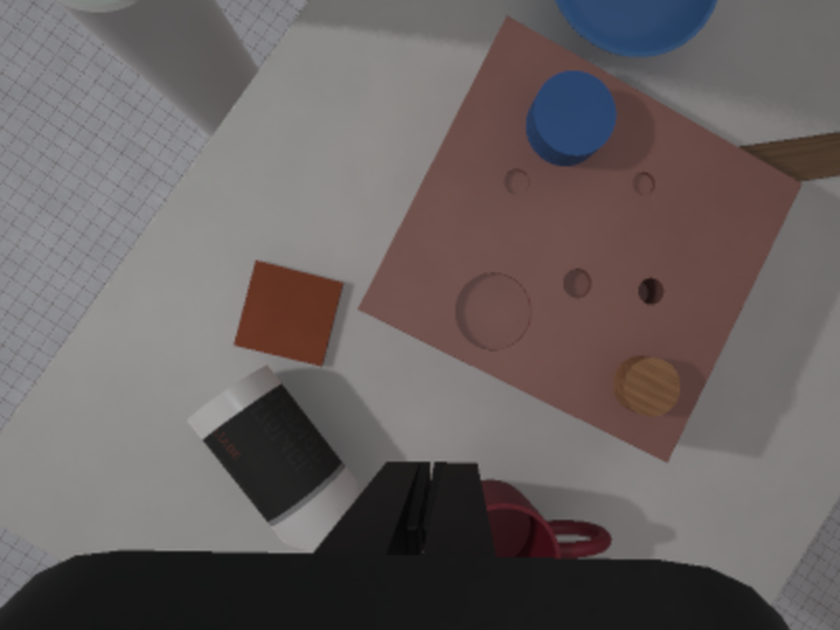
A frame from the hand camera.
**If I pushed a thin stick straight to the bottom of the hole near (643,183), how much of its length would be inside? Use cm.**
0.4 centimetres

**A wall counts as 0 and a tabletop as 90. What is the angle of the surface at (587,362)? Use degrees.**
90 deg

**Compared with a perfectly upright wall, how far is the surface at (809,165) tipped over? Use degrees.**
90 deg

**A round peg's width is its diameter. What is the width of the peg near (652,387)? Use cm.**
3.3 centimetres

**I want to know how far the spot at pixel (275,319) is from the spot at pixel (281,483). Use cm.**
11.1 centimetres

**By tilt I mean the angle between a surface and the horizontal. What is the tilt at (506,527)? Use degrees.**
0 deg

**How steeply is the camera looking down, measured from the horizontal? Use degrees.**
89 deg

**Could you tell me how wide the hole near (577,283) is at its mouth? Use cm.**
1.7 centimetres

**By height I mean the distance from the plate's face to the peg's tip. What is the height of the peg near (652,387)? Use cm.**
1.8 centimetres

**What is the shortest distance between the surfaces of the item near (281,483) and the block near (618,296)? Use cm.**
7.1 centimetres

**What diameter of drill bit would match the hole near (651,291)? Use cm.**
1.6 centimetres

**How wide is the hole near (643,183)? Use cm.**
1.4 centimetres

